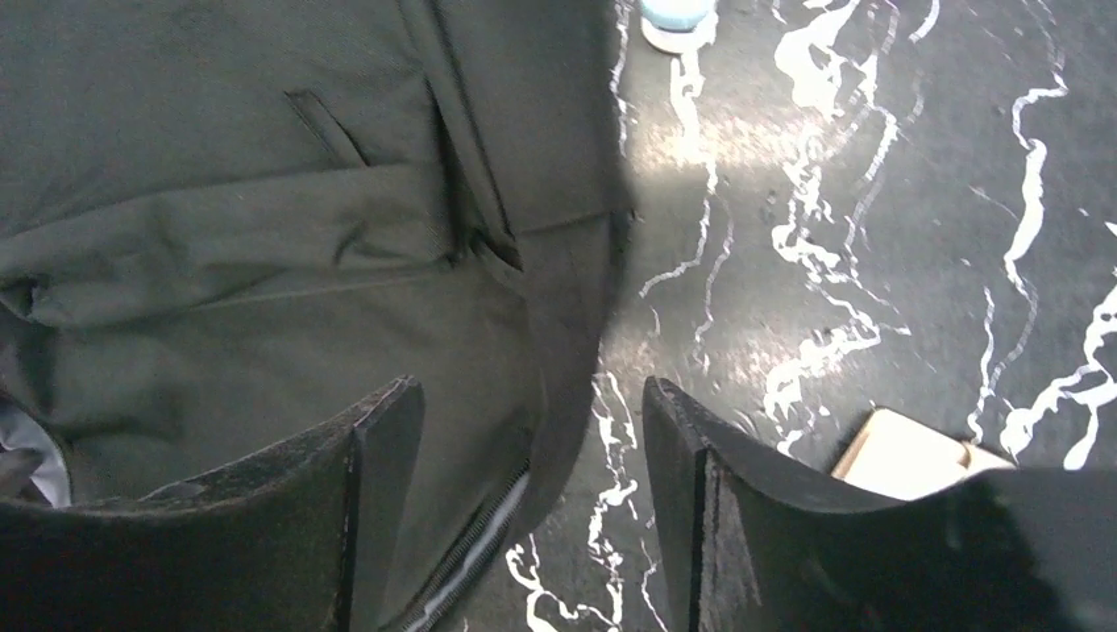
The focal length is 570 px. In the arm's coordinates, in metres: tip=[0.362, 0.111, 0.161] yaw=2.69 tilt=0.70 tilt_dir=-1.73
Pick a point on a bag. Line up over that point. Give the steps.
Bag: pixel (315, 207)
Where the gripper would land: (583, 327)
Gap right in the picture ≈ -0.108 m
Gap up in the picture ≈ 0.046 m
Picture right, in the arm's axes = (cos(yaw), sin(yaw)) = (cos(2.69), sin(2.69)) = (-0.900, 0.436)
Picture up, in the arm's axes = (-sin(yaw), cos(yaw)) = (-0.436, -0.900)
Move = gap right × picture right + gap up × picture up = -0.108 × (-0.900, 0.436) + 0.046 × (-0.436, -0.900) = (0.077, -0.088) m
New position = tip + move = (0.362, 0.111) + (0.077, -0.088) = (0.439, 0.023) m
Length of the move = √(0.077² + (-0.088)²) = 0.117 m
Lined up to begin with (within 0.02 m)? 0.117 ≥ 0.02, so no
